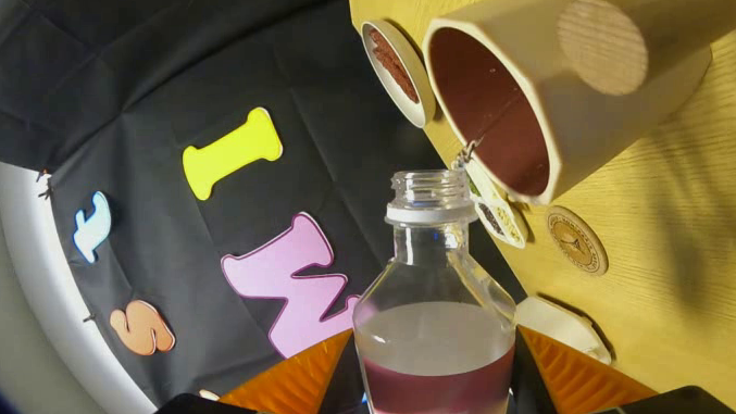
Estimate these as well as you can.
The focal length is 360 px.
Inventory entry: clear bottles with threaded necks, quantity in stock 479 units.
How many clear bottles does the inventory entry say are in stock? The inventory entry lists 479 units in stock.
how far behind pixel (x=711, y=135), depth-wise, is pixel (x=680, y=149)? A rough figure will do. 1 inch
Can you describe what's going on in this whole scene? A clear bottle with some pinkish liquid in it is held between orange gripper fingers, next to a tilted pale container on a light wooden surface. Small dishes and a round wooden disc sit nearby. Behind them, colorful letter shapes are attached to a black cloth.
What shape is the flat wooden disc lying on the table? Round, like a circle.
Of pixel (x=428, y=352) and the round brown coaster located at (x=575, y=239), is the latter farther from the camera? yes
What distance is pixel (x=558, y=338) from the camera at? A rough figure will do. 16 inches
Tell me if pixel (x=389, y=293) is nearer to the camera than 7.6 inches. yes
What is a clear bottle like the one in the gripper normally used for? It is normally used for holding and pouring liquids.
